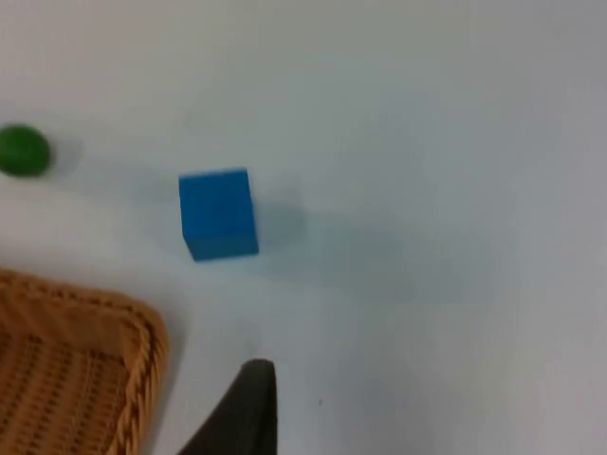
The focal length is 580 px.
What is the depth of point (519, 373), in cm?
39.8
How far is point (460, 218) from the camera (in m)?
0.449
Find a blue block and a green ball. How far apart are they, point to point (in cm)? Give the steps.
Blue block: pixel (218, 213), depth: about 39.7 cm
Green ball: pixel (22, 151), depth: about 43.3 cm
Offset in the image plane: about 15.7 cm
Depth offset = 43.3 - 39.7 = 3.6 cm
Total distance = sqrt(offset in the image plane^2 + depth offset^2) = sqrt(15.7^2 + 3.6^2) = 16.1 cm
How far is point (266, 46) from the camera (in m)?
0.523
